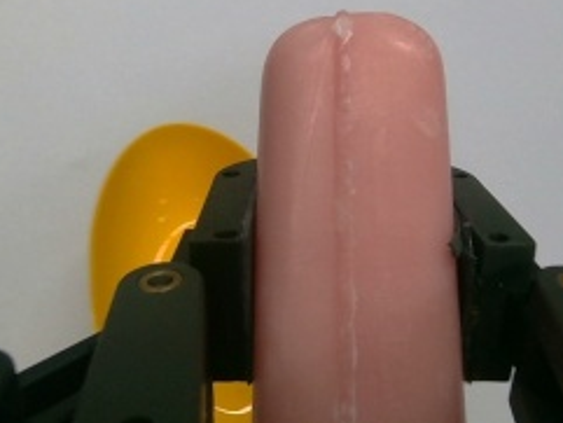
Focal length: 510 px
The distance separating point (199, 391) and the yellow dish at pixel (146, 216) is roughly 0.139 metres.
The camera is separated from point (120, 216) by 0.181 metres.
The direct distance between the pink sausage at pixel (351, 251) and point (491, 405) works out to 0.162 metres.
In terms of distance to the camera, between point (302, 17) and the pink sausage at pixel (351, 251) the larger belongs to point (302, 17).
The camera is separated from the yellow dish at pixel (146, 216) by 0.189 metres.
From where the picture was taken, point (143, 143) is about 0.185 metres away.
In this image, the depth of point (199, 391) is roughly 0.057 metres.
